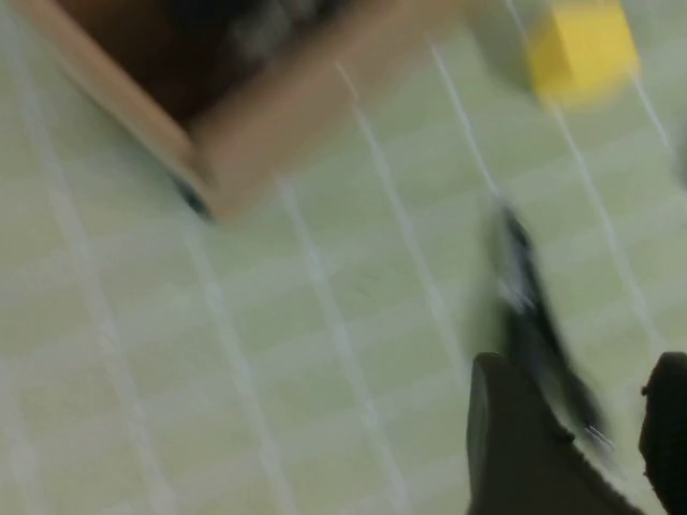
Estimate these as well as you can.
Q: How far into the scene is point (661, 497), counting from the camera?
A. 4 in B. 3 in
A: A
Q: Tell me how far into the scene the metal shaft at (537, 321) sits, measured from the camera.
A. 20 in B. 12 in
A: B
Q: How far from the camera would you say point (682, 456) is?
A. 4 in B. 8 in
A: A
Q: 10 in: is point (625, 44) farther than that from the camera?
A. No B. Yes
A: B
